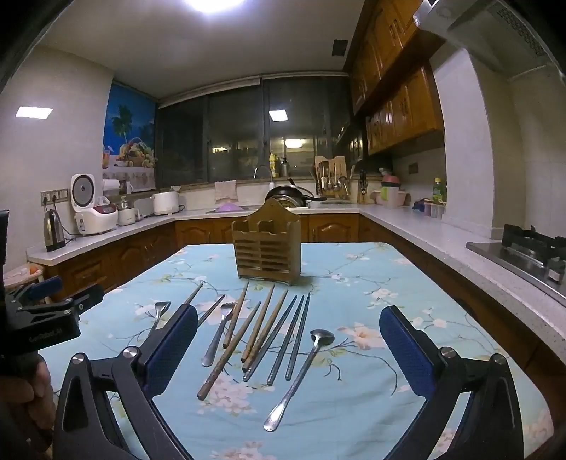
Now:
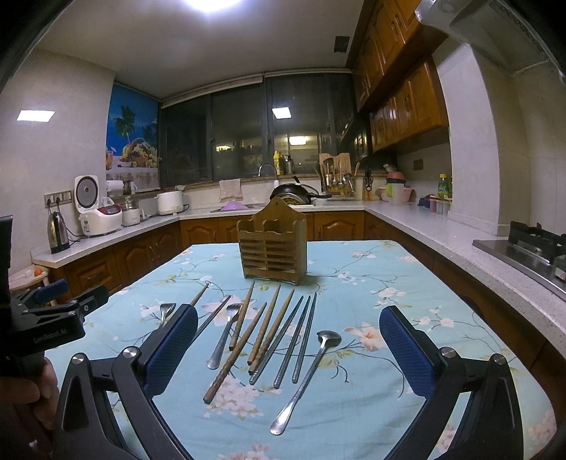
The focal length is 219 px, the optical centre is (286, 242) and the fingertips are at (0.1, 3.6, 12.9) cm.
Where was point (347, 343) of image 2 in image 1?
[340, 342]
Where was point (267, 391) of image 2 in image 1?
[260, 389]
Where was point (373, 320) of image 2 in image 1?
[366, 320]
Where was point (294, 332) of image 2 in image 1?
[287, 330]
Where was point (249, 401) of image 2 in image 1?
[243, 398]
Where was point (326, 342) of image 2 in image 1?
[319, 341]
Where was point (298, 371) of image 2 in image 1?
[291, 369]
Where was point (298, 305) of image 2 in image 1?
[291, 304]
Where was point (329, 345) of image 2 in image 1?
[322, 344]
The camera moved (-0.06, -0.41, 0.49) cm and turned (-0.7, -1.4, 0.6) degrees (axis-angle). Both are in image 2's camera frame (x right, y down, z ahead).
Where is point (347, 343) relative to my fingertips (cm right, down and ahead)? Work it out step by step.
Match in image 1: (340, 342)
Lens distortion: too large to triangulate
Estimated depth ≈ 26.6 cm
Right of the camera ≈ 8.2 cm
Down from the camera ≈ 13.7 cm
From the fingertips = (right, down, depth) - fingertips = (8.2, 13.7, 26.6) - (0.1, 3.6, 12.9) = (8.1, 10.1, 13.7) cm
Between the fingers? no
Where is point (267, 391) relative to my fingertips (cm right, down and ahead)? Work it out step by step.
Match in image 1: (260, 389)
Lens distortion: too large to triangulate
Estimated depth ≈ 19.7 cm
Right of the camera ≈ -2.1 cm
Down from the camera ≈ 16.3 cm
From the fingertips = (right, down, depth) - fingertips = (-2.1, 16.3, 19.7) - (0.1, 3.6, 12.9) = (-2.2, 12.7, 6.8) cm
Between the fingers? no
